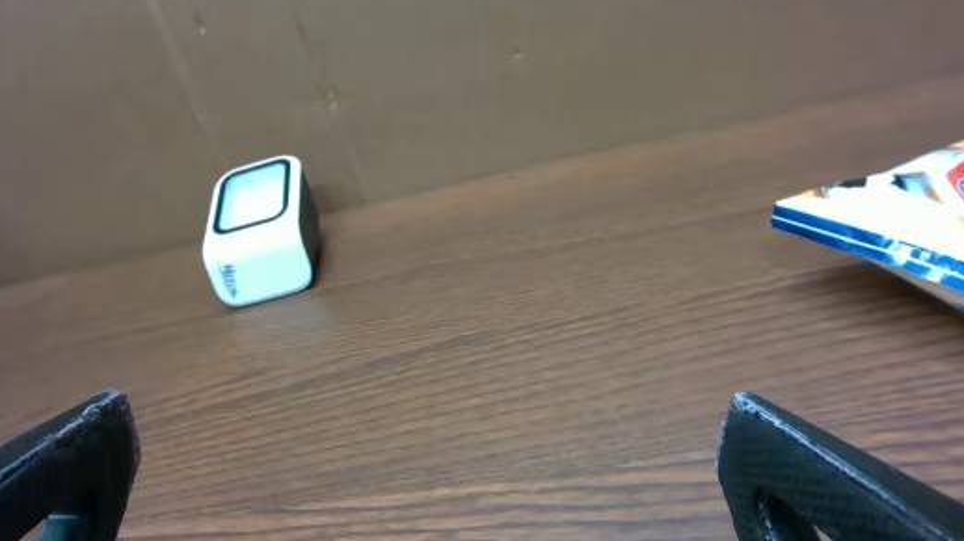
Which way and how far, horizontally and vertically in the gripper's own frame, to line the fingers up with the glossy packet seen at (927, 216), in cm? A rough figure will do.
Shift 25 centimetres to the right and 6 centimetres down.
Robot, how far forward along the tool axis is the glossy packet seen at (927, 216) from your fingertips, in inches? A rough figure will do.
I'd say 8 inches.
